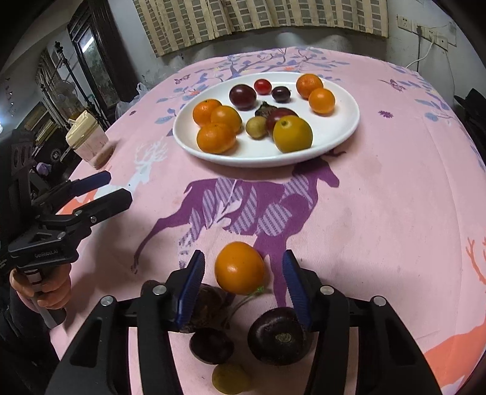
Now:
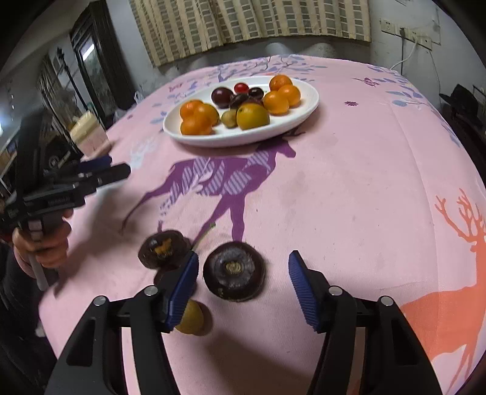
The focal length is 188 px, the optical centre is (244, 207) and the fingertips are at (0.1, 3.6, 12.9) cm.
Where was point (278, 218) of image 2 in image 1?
[325, 271]
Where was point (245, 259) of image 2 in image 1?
[297, 329]
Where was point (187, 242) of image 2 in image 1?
[221, 296]
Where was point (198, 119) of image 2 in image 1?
[219, 129]
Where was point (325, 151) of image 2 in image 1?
[370, 180]
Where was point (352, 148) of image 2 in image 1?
[396, 178]
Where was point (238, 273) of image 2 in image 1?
[288, 342]
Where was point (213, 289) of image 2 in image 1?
[259, 356]
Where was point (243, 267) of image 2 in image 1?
[293, 337]
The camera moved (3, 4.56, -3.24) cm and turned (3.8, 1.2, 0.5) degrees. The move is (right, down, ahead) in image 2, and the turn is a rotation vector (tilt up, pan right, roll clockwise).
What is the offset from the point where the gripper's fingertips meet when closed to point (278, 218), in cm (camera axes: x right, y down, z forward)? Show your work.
Same point in image 1: (325, 271)
Lens distortion: too large to triangulate
Estimated depth ≈ 15.5 cm
Right of the camera = (x − centre x) × depth / focal length = (278 − 244) × 15.5 / 188 = 2.8 cm
Down from the camera = (y − centre y) × depth / focal length = (218 − 207) × 15.5 / 188 = 0.9 cm
From the fingertips = (right, down, depth) − fingertips = (2.8, 0.9, 15.5) − (0.1, 3.6, 12.9) = (2.7, -2.7, 2.6) cm
Between the fingers? no
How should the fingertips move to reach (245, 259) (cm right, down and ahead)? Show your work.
Same point in image 1: (297, 329)
Lens distortion: too large to triangulate
Estimated depth ≈ 12.0 cm
Right of the camera = (x − centre x) × depth / focal length = (245 − 244) × 12.0 / 188 = 0.1 cm
Down from the camera = (y − centre y) × depth / focal length = (259 − 207) × 12.0 / 188 = 3.3 cm
From the fingertips = (right, down, depth) − fingertips = (0.1, 3.3, 12.0) − (0.1, 3.6, 12.9) = (0.0, -0.3, -0.9) cm
Between the fingers? yes
